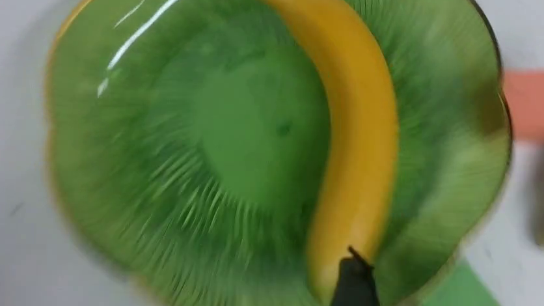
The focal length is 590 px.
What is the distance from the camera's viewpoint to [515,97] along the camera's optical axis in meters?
0.34

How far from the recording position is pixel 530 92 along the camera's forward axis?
0.34 metres

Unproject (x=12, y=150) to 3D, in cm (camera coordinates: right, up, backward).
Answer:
(-16.0, 0.1, -37.7)

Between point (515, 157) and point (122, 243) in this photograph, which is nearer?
point (122, 243)

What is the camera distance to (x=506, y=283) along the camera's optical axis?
1.171 ft

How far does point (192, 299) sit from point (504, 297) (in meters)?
0.19

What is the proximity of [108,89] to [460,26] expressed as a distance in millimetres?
211

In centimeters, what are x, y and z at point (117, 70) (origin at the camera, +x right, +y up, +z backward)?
(-9.0, 4.8, -34.9)

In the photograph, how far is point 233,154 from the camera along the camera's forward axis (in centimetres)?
37.1

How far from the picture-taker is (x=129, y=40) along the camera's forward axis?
1.153 ft

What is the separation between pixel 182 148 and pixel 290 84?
0.08 m

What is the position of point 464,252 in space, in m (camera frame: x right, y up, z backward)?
(0.121, -0.063, -0.361)

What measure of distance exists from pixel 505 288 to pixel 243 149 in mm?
184

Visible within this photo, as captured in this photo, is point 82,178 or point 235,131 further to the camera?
point 235,131

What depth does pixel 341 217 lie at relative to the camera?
319 mm

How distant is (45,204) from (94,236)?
0.223 feet

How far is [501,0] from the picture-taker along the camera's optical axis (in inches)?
15.88

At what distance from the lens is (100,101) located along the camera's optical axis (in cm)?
34.3

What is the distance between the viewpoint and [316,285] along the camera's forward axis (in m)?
0.32

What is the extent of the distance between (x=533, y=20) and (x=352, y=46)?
0.15 metres
